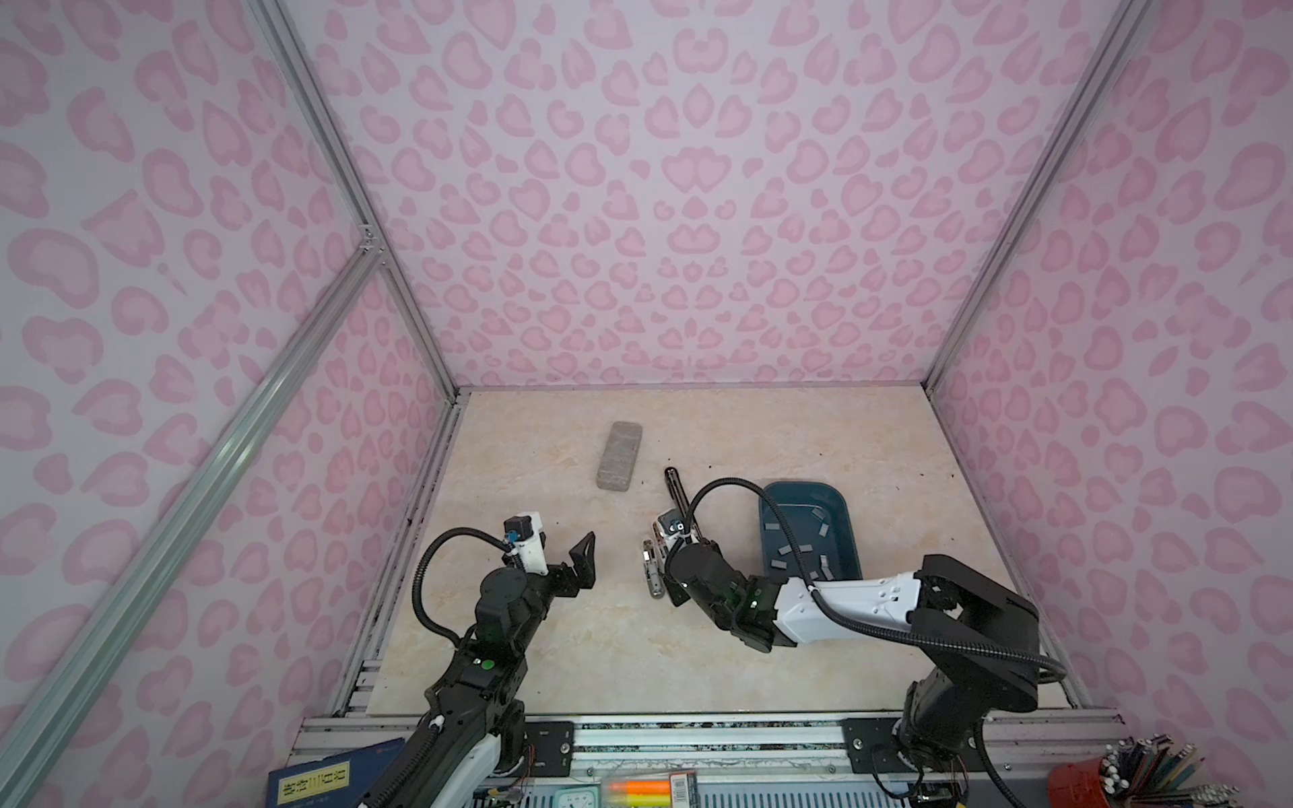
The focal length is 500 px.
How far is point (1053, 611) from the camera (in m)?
0.904
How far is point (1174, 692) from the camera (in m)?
0.695
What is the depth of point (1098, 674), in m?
0.816
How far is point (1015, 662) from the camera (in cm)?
39.8
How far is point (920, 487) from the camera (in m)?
1.055
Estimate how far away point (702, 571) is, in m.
0.632
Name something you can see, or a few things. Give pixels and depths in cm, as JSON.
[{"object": "aluminium base rail", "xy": [1020, 742], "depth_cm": 76.0}, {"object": "grey stone block", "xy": [617, 467], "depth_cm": 104.6}, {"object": "pencil holder with pencils", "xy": [1141, 772], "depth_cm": 62.6}]
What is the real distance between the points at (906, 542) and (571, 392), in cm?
80.9
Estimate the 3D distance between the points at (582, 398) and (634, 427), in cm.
17.8
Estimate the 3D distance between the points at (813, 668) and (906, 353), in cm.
76.6
